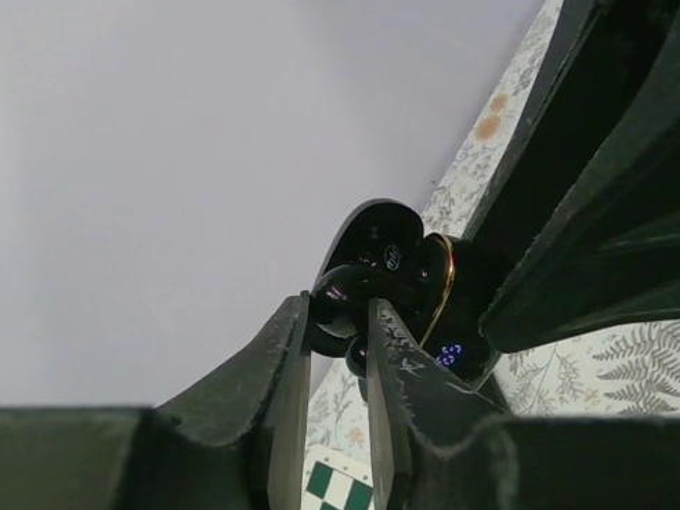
camera to the spot at (282,509) distance pls
Use centimetres. Roughly is fine.
Answer:
I'd estimate 8 cm.
From the camera, how far is the spot at (516,503)? Use centimetres. Roughly is fine.
Answer:
Approximately 3 cm.
Can you estimate how far the spot at (198,284) is from the spot at (521,393)? Use centimetres. Roughly is fine.
Answer:
Somewhere around 38 cm.
Would the spot at (466,315) be more than 20 cm from the camera in this shot? (yes/no)
Answer:
No.
